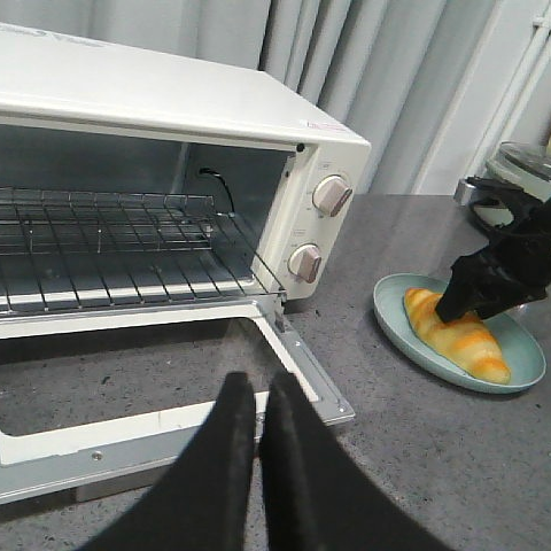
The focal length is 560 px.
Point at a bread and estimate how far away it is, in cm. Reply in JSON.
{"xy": [463, 339], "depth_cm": 60.1}
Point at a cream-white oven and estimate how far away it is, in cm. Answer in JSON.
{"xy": [93, 186], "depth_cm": 62.0}
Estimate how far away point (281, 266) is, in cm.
53.8
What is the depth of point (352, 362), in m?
0.568
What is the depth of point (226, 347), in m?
0.527
